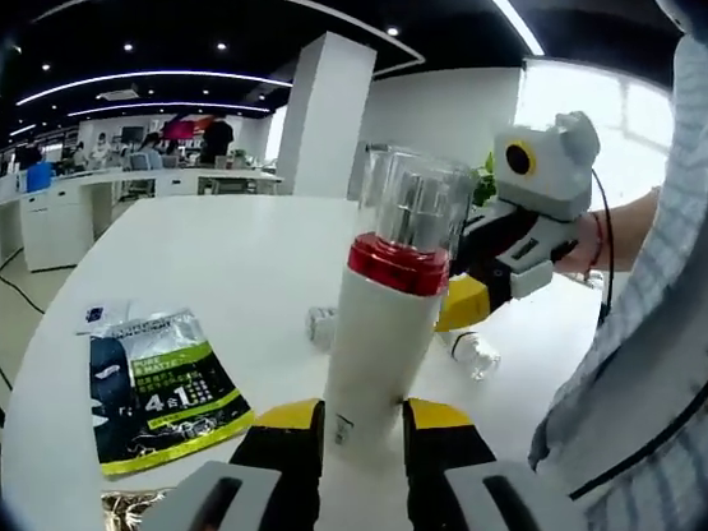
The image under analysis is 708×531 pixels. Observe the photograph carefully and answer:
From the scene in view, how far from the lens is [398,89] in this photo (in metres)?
3.01

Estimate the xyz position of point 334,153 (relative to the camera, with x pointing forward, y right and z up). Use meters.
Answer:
(2.597, -0.198, 1.145)

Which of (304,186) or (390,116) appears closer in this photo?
(304,186)

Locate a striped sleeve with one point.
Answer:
(692, 152)

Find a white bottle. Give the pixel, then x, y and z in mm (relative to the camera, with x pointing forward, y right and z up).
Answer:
[379,337], at (94, 9, -26)

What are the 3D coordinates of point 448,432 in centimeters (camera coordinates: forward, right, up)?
(7.3, 3.1, -5.5)

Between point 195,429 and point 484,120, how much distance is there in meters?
2.99

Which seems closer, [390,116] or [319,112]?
[319,112]

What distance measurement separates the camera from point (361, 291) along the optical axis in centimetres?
9.1

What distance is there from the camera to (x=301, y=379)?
19.5cm

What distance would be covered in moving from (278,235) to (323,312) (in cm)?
34.0

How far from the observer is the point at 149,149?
2182 millimetres

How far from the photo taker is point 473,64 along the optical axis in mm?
2202

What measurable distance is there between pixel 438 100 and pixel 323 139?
1.45 m

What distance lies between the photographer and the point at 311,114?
232.4 cm

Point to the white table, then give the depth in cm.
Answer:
[232, 261], 38.0 cm

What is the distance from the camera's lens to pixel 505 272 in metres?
0.14

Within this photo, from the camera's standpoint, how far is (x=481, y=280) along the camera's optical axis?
0.489 feet

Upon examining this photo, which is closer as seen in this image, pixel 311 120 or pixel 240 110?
pixel 311 120

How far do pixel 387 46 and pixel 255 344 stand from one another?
3.50 metres
